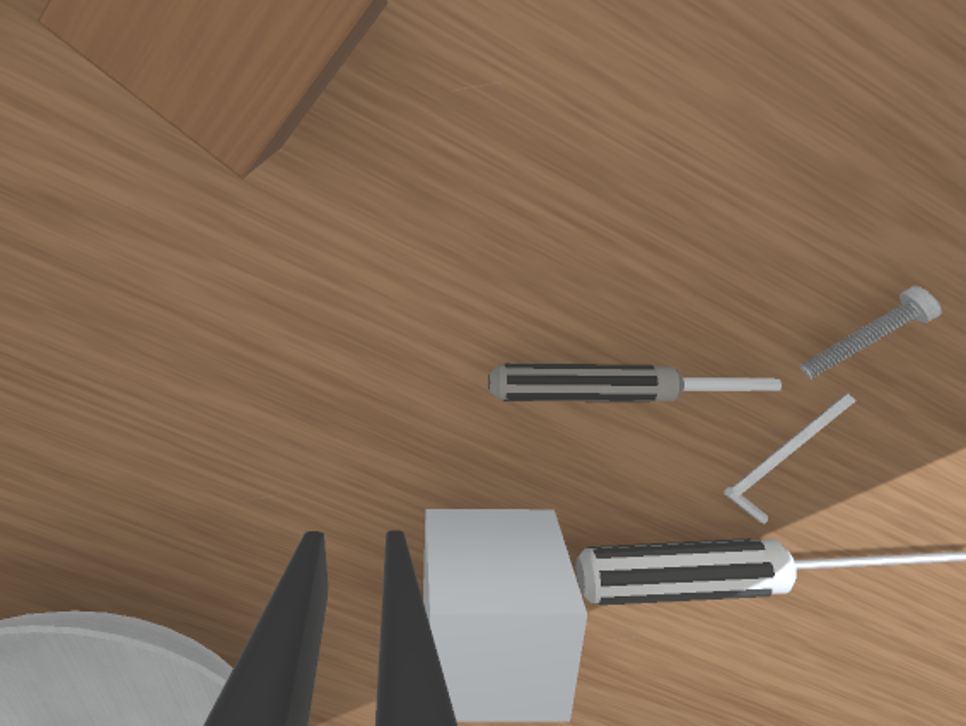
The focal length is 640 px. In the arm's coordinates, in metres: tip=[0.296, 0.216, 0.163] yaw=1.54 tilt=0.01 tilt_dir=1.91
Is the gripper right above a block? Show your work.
Block: pixel (215, 17)
Where the gripper would land: (381, 303)
Error right in the image ~ -0.030 m
Error up in the image ~ 0.081 m
Image right, in the arm's axes = (cos(yaw), sin(yaw)) = (cos(1.54), sin(1.54)) = (0.031, 1.000)
Image up, in the arm's axes = (-sin(yaw), cos(yaw)) = (-1.000, 0.031)
Move = error right * image right + error up * image up = -0.030 * (0.031, 1.000) + 0.081 * (-1.000, 0.031) = (-0.082, -0.027) m
New position = tip + move = (0.296, 0.216) + (-0.082, -0.027) = (0.214, 0.189) m
Length of the move = sqrt((-0.082)**2 + (-0.027)**2) = 0.086 m
Lined up (within 0.02 m)? 0.086 >= 0.02, so no
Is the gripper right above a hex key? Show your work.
Hex key: pixel (782, 455)
Where the gripper would land: (381, 303)
Error right in the image ~ 0.141 m
Error up in the image ~ -0.059 m
Image right, in the arm's axes = (cos(yaw), sin(yaw)) = (cos(1.54), sin(1.54)) = (0.031, 1.000)
Image up, in the arm's axes = (-sin(yaw), cos(yaw)) = (-1.000, 0.031)
Move = error right * image right + error up * image up = 0.141 * (0.031, 1.000) + (-0.059) * (-1.000, 0.031) = (0.063, 0.139) m
New position = tip + move = (0.296, 0.216) + (0.063, 0.139) = (0.359, 0.355) m
Length of the move = sqrt(0.063**2 + 0.139**2) = 0.153 m
Lined up (within 0.02 m)? 0.153 >= 0.02, so no
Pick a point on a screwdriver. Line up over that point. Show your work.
Screwdriver: pixel (608, 383)
Where the gripper would land: (381, 303)
Error right in the image ~ 0.073 m
Error up in the image ~ -0.024 m
Image right, in the arm's axes = (cos(yaw), sin(yaw)) = (cos(1.54), sin(1.54)) = (0.031, 1.000)
Image up, in the arm's axes = (-sin(yaw), cos(yaw)) = (-1.000, 0.031)
Move = error right * image right + error up * image up = 0.073 * (0.031, 1.000) + (-0.024) * (-1.000, 0.031) = (0.026, 0.072) m
New position = tip + move = (0.296, 0.216) + (0.026, 0.072) = (0.322, 0.288) m
Length of the move = sqrt(0.026**2 + 0.072**2) = 0.077 m
Lined up before moving (within 0.02 m)? 0.077 >= 0.02, so no
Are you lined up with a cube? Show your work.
Cube: pixel (504, 612)
Where the gripper would land: (381, 303)
Error right in the image ~ 0.037 m
Error up in the image ~ -0.083 m
Image right, in the arm's axes = (cos(yaw), sin(yaw)) = (cos(1.54), sin(1.54)) = (0.031, 1.000)
Image up, in the arm's axes = (-sin(yaw), cos(yaw)) = (-1.000, 0.031)
Move = error right * image right + error up * image up = 0.037 * (0.031, 1.000) + (-0.083) * (-1.000, 0.031) = (0.084, 0.034) m
New position = tip + move = (0.296, 0.216) + (0.084, 0.034) = (0.380, 0.250) m
Length of the move = sqrt(0.084**2 + 0.034**2) = 0.091 m
Lined up (within 0.02 m)? 0.091 >= 0.02, so no
